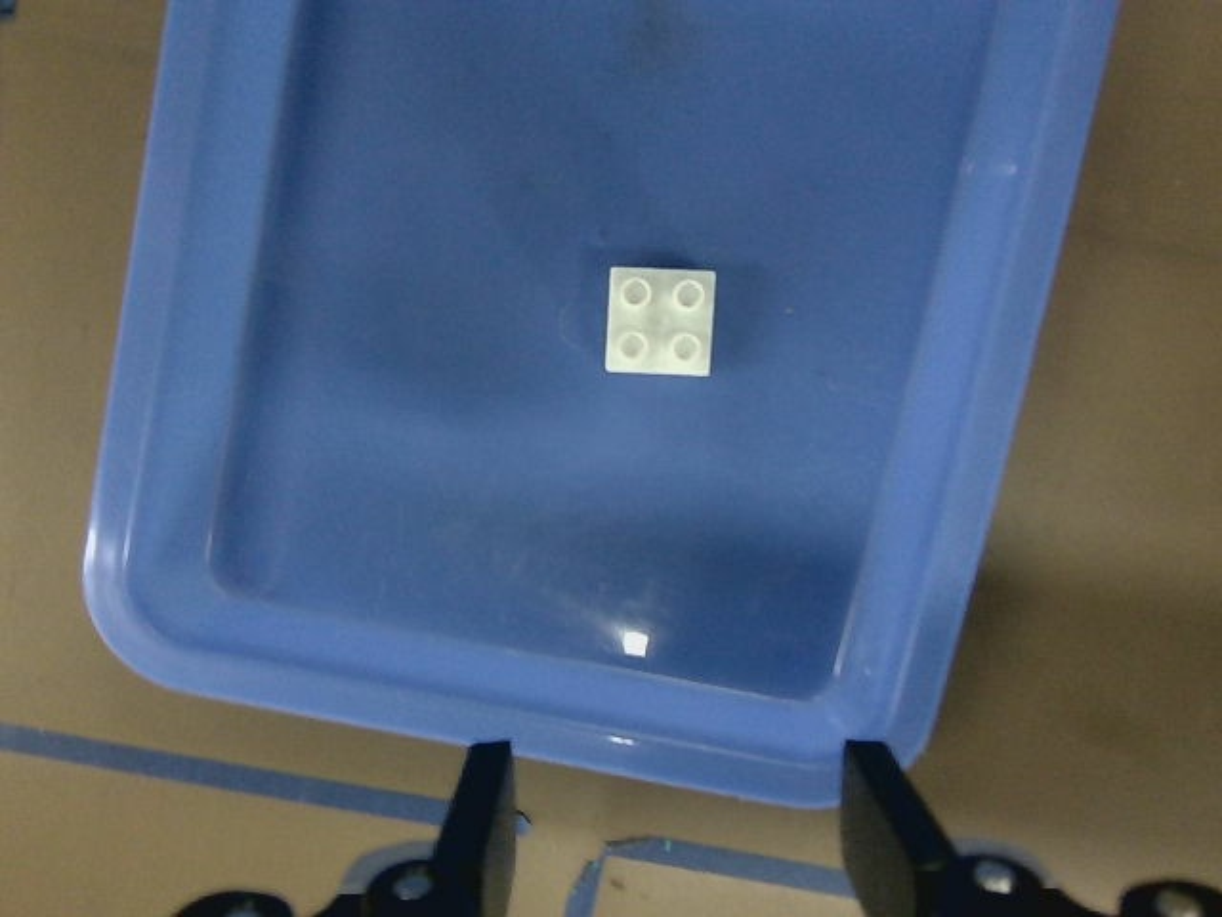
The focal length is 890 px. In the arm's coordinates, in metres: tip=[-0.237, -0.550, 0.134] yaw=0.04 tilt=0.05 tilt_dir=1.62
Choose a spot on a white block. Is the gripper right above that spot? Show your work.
White block: at (659, 306)
Going straight down, the gripper lands at: (656, 605)
Error right in the image ≈ 0.002 m
Error up in the image ≈ 0.098 m
Image right, in the arm's axes = (cos(yaw), sin(yaw)) = (cos(0.04), sin(0.04)) = (0.999, 0.040)
Image up, in the arm's axes = (-sin(yaw), cos(yaw)) = (-0.040, 0.999)
Move = error right · image right + error up · image up = 0.002 · (0.999, 0.040) + 0.098 · (-0.040, 0.999) = (-0.002, 0.098) m
Target = tip + move = (-0.237, -0.550) + (-0.002, 0.098) = (-0.239, -0.452) m
Length of the move = √((-0.002)² + 0.098²) = 0.098 m
Lined up (within 0.02 m)? 0.098 ≥ 0.02, so no
